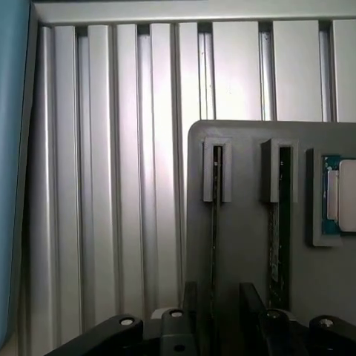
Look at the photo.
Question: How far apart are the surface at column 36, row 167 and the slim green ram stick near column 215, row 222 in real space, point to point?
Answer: I'd say 12.0 centimeters.

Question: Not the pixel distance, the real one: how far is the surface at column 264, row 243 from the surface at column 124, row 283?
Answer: Just about 9.2 centimeters.

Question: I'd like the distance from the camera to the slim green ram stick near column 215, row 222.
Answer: The slim green ram stick near column 215, row 222 sits about 17.0 centimeters away.

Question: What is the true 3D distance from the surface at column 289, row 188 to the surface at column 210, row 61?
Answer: About 10.0 centimeters, straight-line.

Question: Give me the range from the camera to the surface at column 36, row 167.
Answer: About 19.3 centimeters from the camera.

